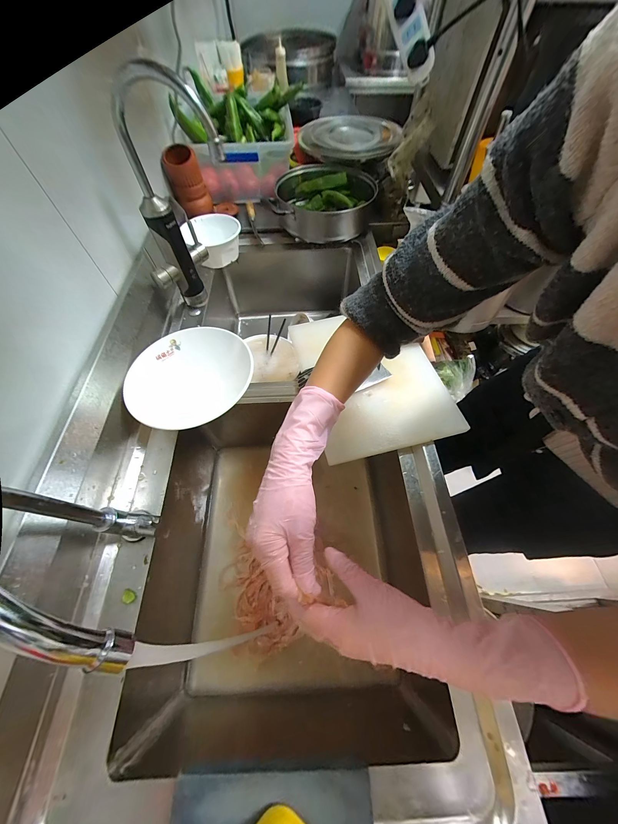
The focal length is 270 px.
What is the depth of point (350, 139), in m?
0.931
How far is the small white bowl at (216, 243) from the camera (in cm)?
76.1
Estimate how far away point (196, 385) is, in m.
0.469
